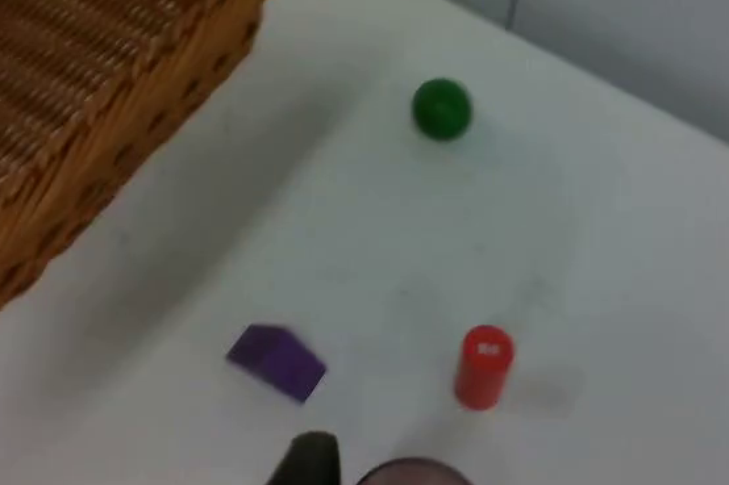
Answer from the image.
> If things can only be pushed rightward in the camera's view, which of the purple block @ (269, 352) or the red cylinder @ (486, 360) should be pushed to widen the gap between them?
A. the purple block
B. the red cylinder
B
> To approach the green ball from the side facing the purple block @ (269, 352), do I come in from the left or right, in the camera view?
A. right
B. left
B
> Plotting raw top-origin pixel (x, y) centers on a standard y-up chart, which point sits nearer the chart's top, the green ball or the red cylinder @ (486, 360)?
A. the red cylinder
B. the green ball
A
